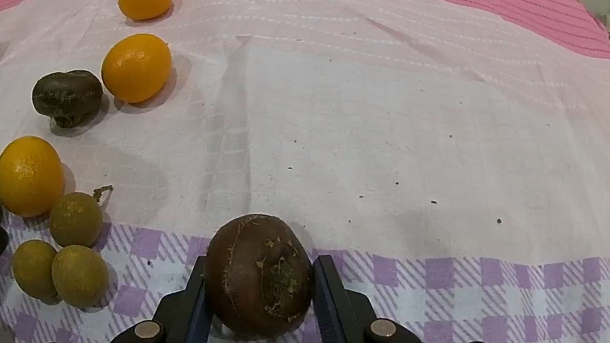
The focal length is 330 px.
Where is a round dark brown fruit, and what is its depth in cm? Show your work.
Pixel: (258, 266)
Endpoints: (205, 275), (311, 275)
Span in the image = 311 - 205 = 106 px
True span ~ 3.5 cm
Distance = focal length * true span / span in the image = 330 * 3.5 / 106 = 10.9 cm
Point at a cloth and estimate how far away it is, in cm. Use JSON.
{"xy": [442, 123], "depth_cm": 16.4}
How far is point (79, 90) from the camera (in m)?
0.15
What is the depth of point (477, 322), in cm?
11.1
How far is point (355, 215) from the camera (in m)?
0.14
